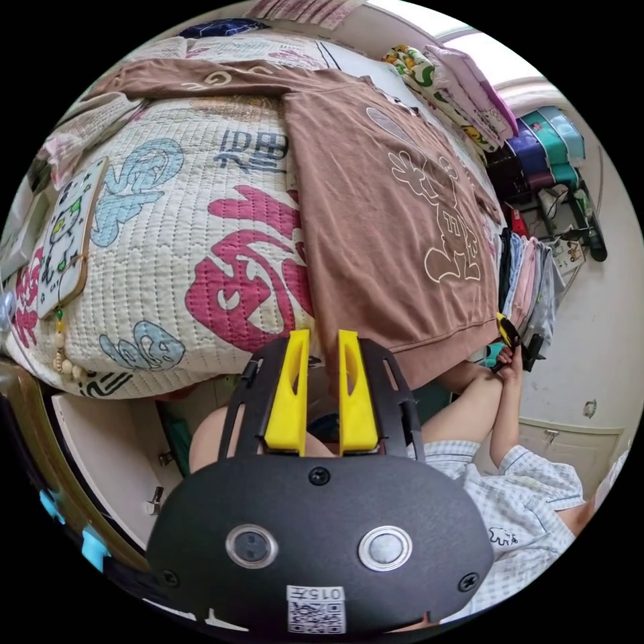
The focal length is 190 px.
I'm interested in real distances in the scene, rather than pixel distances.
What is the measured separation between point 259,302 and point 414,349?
245 mm

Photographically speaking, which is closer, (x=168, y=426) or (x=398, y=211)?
(x=398, y=211)

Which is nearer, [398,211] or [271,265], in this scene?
[271,265]

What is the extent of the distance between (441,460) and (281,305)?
694 mm

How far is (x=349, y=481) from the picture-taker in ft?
0.15

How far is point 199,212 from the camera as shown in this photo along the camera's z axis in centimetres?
15.6

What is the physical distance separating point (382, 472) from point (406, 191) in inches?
16.79

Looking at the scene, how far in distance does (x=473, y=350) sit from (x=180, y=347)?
0.59 metres

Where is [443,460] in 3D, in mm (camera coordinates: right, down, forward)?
(400, 445, 466)

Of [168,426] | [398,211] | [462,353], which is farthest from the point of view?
[168,426]

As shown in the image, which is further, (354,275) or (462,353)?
(462,353)

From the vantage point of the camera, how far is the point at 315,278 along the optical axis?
211 millimetres

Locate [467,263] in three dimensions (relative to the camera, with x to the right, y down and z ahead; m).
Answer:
(0.390, -0.176, 0.410)

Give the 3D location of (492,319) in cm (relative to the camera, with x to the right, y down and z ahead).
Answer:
(58.5, -3.1, 50.2)

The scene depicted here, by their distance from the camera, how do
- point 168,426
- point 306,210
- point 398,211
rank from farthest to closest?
1. point 168,426
2. point 398,211
3. point 306,210

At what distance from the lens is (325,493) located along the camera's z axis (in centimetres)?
4.2

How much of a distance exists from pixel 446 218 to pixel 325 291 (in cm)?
40.9

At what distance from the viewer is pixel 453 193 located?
15.63 inches

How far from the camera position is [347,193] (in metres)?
0.24

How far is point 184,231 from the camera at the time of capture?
14.5cm

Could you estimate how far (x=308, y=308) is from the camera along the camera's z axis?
225 millimetres

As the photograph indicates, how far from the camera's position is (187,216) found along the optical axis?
149 millimetres

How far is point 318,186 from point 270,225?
91mm
